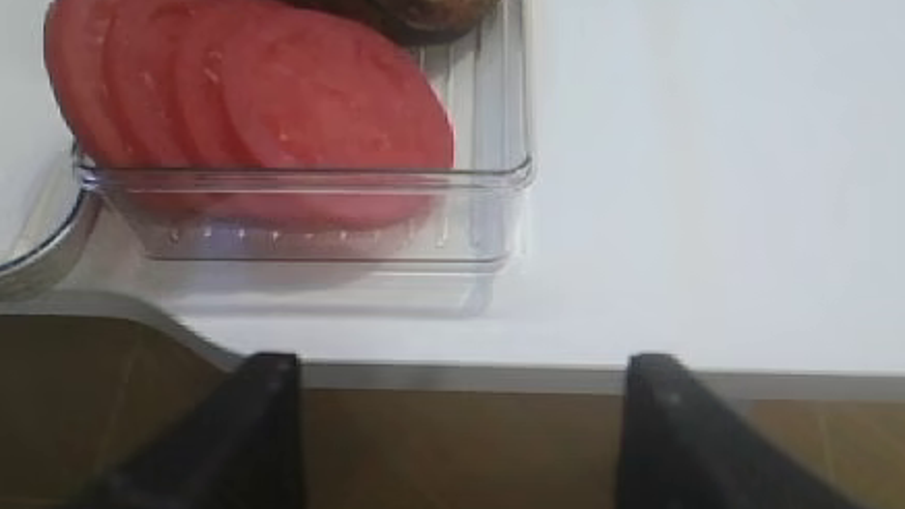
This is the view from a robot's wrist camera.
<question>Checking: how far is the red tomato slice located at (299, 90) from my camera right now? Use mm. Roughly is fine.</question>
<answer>Roughly 319 millimeters.</answer>
